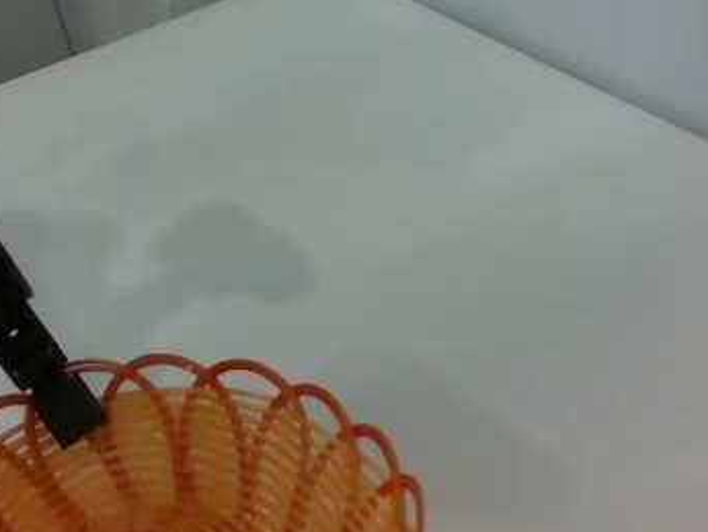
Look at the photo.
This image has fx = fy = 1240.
Prompt: What's the camera depth reading for the spot at pixel [138, 173]?
[A] 60.8 inches [B] 40.2 inches [C] 26.7 inches
Response: C

Prompt: Find the distance between the spot at pixel [546, 38] and the camera.
[A] 56.2 inches [B] 27.9 inches [C] 39.6 inches
Response: B

Prompt: Find the depth of the spot at pixel [635, 27].
[A] 10.5 inches [B] 25.2 inches [C] 16.3 inches
Response: B

Prompt: Camera-to-spot at pixel [132, 52] range?
[A] 54.1 inches [B] 91.4 inches [C] 154.3 inches [D] 32.0 inches
Response: D

Prompt: Which has the lower depth value, the spot at pixel [413, 411] or the spot at pixel [454, 243]?
[A] the spot at pixel [454, 243] [B] the spot at pixel [413, 411]
Response: B

